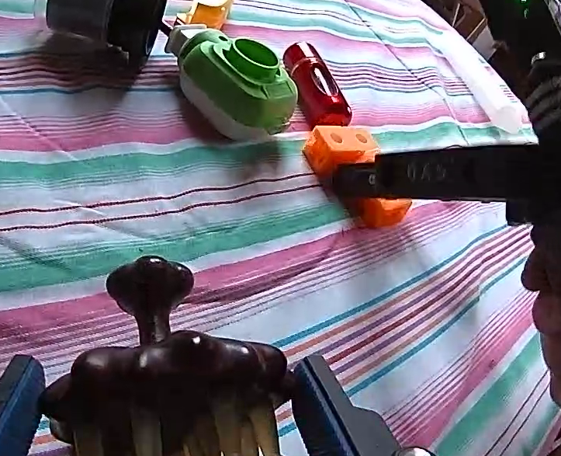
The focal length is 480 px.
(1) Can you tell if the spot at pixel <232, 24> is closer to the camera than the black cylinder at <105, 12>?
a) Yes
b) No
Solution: b)
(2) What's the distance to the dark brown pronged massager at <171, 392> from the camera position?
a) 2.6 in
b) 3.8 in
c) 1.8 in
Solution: b)
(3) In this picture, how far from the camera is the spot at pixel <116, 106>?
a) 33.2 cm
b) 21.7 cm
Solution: b)
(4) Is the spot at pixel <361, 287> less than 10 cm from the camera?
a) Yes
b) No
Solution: b)
